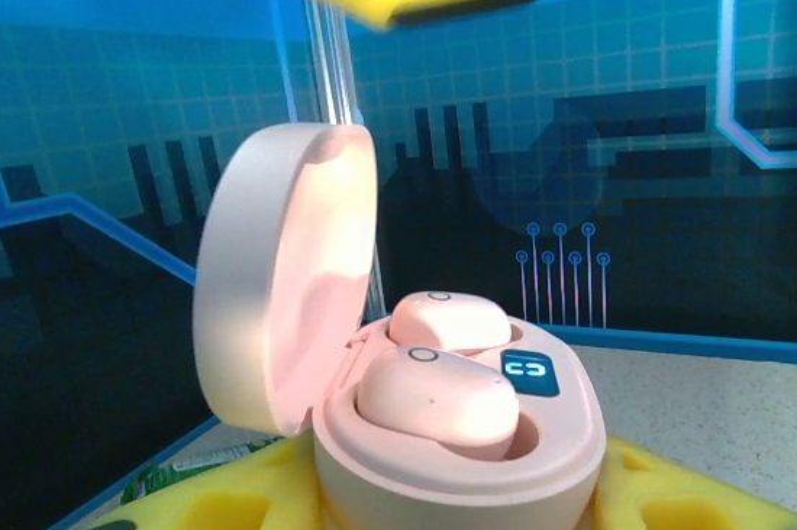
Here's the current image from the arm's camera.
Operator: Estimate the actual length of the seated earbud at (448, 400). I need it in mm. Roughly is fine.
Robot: 21
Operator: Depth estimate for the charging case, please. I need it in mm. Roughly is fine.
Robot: 60
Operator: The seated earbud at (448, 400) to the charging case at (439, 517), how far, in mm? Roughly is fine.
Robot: 13
